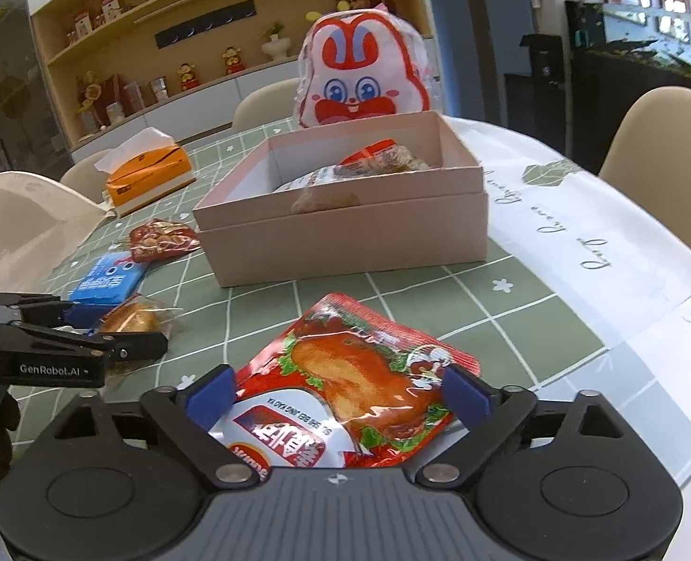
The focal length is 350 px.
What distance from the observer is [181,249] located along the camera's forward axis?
0.327 m

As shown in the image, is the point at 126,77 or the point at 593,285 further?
the point at 126,77

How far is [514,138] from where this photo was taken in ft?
1.288

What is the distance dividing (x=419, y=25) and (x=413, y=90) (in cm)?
116.3

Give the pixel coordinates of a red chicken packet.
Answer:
[362,383]

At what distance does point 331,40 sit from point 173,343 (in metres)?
0.442

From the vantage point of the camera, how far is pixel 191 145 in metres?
1.278

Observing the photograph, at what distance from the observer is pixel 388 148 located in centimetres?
30.0

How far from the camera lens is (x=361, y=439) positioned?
0.109 metres

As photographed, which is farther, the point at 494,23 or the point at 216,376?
the point at 494,23

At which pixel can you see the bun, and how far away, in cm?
(134, 320), 21.4 cm

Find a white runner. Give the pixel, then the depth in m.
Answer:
[583, 233], 0.226 m

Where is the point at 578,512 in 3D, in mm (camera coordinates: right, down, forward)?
(39, 38, 39)

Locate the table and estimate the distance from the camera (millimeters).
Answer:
[546,317], 172 millimeters

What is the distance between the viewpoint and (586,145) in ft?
5.694

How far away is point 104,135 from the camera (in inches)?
45.49

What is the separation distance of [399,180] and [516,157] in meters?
0.238

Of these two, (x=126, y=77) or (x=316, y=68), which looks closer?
(x=316, y=68)

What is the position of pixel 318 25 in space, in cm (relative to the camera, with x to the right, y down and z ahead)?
(-3.7, -37.1, 41.2)

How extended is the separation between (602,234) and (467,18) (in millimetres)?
3080

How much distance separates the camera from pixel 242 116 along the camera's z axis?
2.961ft
